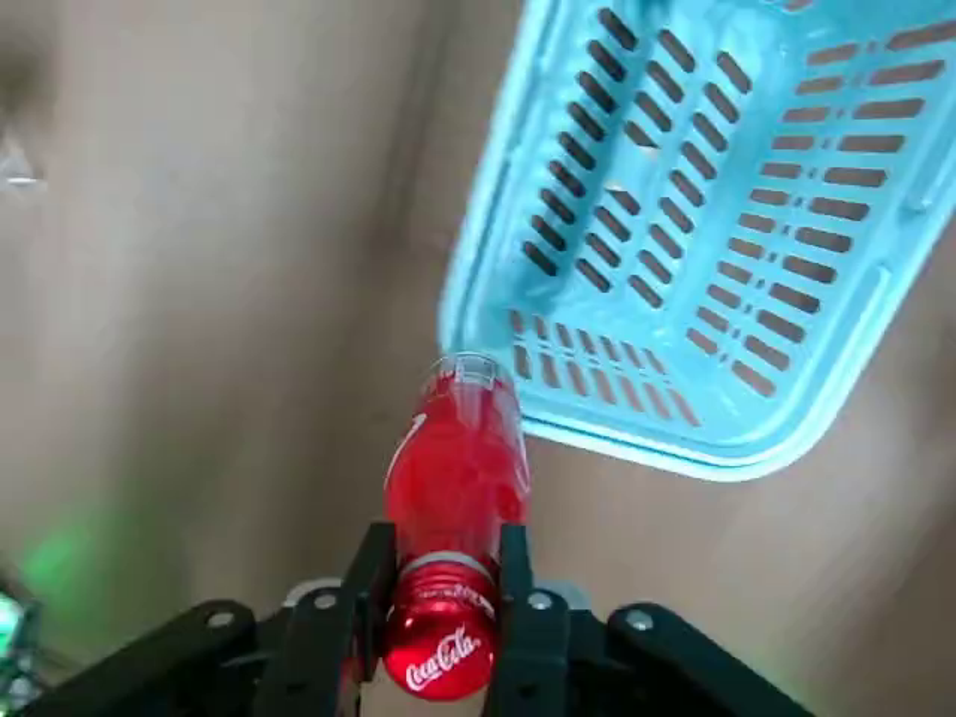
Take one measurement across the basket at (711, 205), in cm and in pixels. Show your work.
True span ~ 24.3 cm
Edge pixels: (486, 151), (920, 264)
Span in pixels = sqrt((920 - 486)**2 + (264 - 151)**2) = 448 px
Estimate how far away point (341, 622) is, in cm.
10.4
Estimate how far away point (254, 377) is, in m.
0.516
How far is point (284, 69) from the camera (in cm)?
43.5
